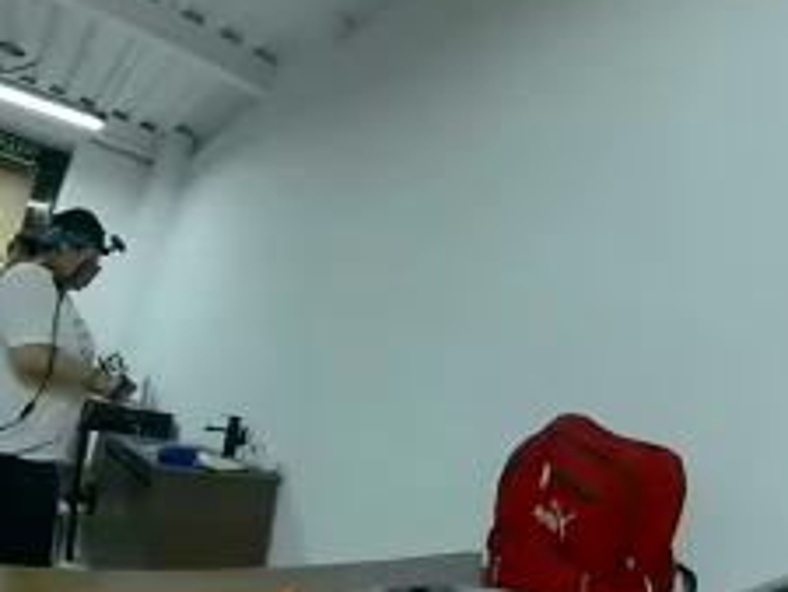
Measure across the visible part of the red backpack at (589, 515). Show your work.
Actual size ≈ 29.8 cm
Edge pixels: (500, 493), (673, 536)
Size in pixels = √((673 - 500)² + (536 - 493)²) = 178 px
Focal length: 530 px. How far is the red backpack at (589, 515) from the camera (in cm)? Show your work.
Depth = focal length · actual size / size in pixels = 530 · 29.8 / 178 = 88.7 cm
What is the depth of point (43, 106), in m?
2.53
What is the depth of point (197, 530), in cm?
159.1
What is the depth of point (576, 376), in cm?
111.7
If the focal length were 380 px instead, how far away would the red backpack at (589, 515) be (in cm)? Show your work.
Depth = focal length · actual size / size in pixels = 380 · 29.8 / 178 = 63.6 cm
